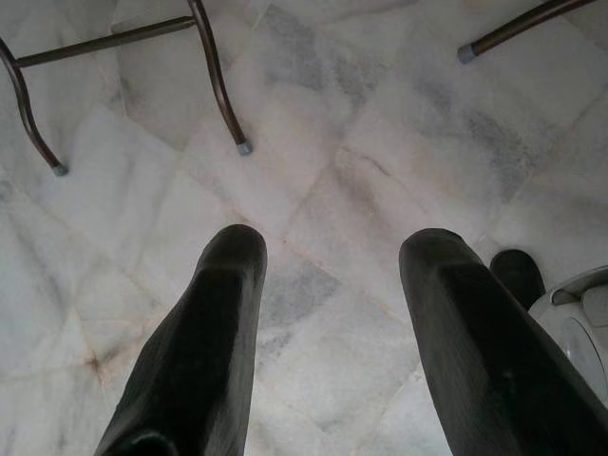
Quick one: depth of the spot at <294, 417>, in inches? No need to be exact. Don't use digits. twenty-seven inches
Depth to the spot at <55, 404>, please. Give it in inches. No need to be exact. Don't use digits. thirty-five inches
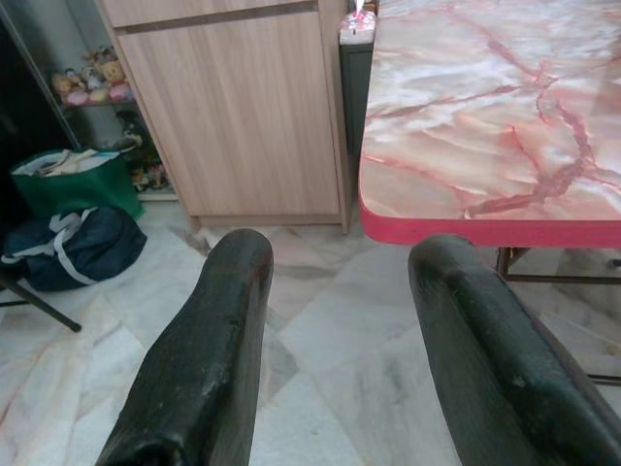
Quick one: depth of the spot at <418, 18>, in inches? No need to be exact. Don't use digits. twenty-three inches
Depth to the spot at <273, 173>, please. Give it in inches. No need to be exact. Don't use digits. forty-nine inches
